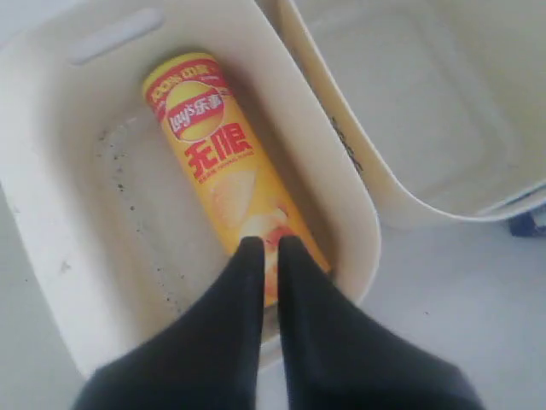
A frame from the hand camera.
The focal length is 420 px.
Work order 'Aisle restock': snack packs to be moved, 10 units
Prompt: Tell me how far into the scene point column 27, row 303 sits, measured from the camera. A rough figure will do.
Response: 39 cm

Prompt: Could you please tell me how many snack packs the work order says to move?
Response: The work order says to move 10 units.

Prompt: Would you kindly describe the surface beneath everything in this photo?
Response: It is a plain, pale grey surface.

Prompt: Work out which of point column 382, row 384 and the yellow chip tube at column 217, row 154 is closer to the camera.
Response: Point column 382, row 384

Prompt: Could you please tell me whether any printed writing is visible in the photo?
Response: Yes, there is.

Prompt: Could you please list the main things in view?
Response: Yellow chip tube, two off-white bins, dark gripper

